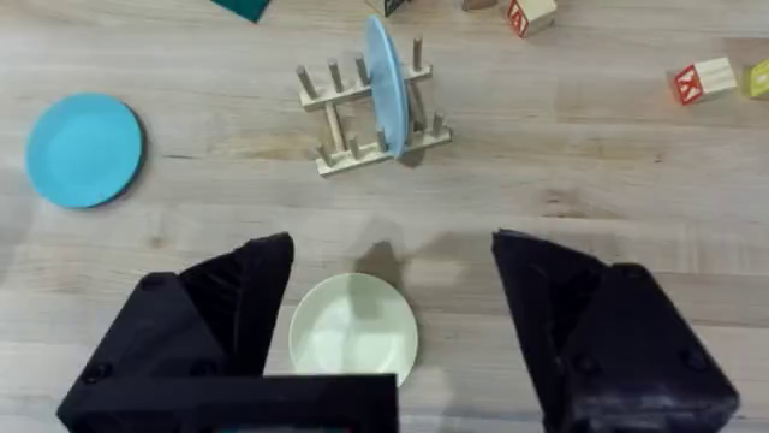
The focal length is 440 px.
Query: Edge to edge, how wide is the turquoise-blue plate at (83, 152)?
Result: 11.9 centimetres
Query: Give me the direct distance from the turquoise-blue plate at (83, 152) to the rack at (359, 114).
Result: 27.3 centimetres
